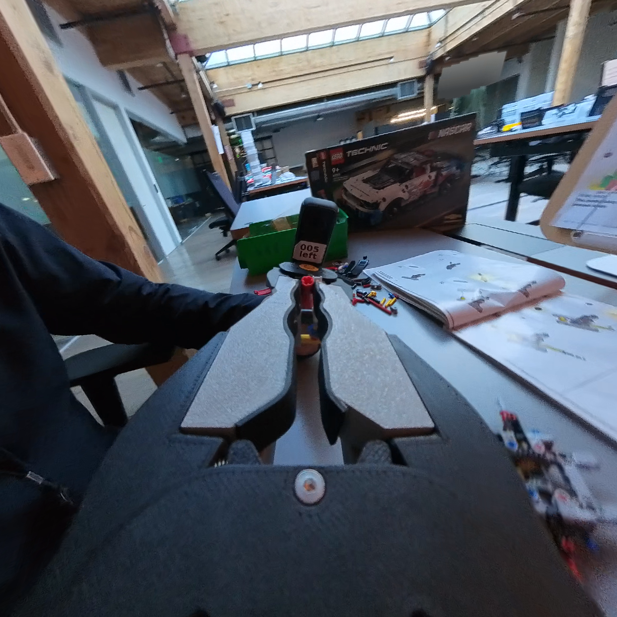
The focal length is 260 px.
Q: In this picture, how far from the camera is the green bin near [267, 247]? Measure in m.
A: 0.651 meters
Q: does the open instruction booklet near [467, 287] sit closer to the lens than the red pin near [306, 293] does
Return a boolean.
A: false
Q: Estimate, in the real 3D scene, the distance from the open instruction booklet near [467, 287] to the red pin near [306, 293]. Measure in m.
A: 0.363 meters
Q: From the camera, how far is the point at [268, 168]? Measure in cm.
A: 449.0 centimeters
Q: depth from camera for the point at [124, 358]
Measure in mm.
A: 473 millimeters
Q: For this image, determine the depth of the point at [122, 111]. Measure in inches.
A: 167.2 inches
